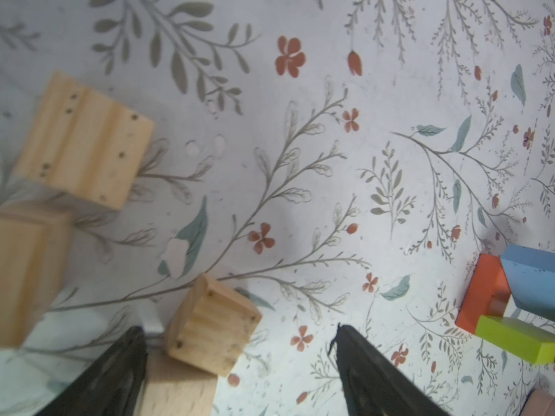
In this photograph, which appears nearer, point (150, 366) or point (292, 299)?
point (150, 366)

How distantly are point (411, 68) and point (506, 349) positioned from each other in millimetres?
185

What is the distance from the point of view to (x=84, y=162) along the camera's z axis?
0.063 metres

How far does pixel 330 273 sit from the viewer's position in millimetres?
139

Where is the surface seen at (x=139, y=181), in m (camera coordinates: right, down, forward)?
(-0.054, -0.010, 0.083)

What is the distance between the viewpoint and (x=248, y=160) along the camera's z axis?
10.5cm

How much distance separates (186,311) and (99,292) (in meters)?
0.034

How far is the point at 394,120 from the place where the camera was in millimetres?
148

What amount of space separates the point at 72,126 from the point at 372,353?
0.112 m

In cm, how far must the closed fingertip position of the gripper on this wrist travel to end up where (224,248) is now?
3.6

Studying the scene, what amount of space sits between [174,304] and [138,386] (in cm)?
2.8

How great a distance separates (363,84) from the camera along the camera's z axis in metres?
0.132

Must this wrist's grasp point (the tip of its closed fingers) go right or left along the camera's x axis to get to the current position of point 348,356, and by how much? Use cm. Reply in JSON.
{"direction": "right", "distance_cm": 4.0}

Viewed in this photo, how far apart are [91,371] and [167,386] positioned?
3.0 centimetres

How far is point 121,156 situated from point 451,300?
0.807ft

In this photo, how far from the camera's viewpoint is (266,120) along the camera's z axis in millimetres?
107

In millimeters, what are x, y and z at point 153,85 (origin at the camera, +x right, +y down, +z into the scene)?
(-47, -43, 82)

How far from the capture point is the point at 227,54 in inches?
3.70

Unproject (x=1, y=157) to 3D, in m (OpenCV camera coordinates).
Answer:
(-0.088, -0.015, 0.062)

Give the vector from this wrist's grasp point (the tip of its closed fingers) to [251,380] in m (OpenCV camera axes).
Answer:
(0.001, 0.035, 0.029)

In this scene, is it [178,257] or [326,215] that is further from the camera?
[326,215]

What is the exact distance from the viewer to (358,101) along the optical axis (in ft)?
0.434

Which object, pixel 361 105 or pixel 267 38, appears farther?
pixel 361 105

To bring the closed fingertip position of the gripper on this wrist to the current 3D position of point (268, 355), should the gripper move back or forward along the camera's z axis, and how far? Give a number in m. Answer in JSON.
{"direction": "forward", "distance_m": 0.032}

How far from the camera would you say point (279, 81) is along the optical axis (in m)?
0.107

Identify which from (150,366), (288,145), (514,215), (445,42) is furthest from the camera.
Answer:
(514,215)

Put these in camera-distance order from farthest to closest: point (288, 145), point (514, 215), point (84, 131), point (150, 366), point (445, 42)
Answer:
1. point (514, 215)
2. point (445, 42)
3. point (288, 145)
4. point (150, 366)
5. point (84, 131)
